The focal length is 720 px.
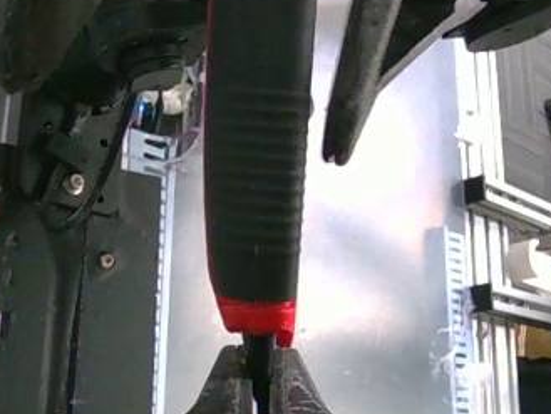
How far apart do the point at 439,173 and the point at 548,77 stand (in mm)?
2313

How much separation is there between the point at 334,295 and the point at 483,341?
224mm

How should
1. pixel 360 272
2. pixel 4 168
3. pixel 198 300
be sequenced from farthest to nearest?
pixel 360 272 > pixel 198 300 > pixel 4 168

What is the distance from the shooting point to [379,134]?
28.82 inches

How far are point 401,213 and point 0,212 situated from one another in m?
0.406

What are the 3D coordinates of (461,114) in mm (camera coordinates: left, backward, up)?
(-211, -831, 103)

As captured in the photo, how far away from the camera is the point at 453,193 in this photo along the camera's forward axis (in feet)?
2.593

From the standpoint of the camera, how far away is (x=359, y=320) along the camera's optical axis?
0.646 m

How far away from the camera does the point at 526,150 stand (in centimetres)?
260.4

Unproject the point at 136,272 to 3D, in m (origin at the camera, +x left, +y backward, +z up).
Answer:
(0.097, -0.497, -0.046)

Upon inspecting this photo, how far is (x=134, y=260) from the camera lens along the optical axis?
49.9cm

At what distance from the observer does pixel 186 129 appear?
0.559 m

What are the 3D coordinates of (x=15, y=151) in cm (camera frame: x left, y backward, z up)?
(16.5, -46.0, 3.4)

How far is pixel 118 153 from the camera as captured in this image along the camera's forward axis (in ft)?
1.658

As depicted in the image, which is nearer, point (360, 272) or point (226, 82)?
point (226, 82)

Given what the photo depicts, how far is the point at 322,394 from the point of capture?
0.595 m

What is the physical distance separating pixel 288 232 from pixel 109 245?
1.284 ft

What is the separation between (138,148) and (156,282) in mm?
98

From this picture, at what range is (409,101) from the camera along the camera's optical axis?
782 millimetres

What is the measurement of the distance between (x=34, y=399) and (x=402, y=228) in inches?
16.20

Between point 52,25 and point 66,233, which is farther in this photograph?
point 66,233

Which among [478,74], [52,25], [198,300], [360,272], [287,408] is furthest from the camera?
[478,74]

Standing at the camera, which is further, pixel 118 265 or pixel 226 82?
pixel 118 265
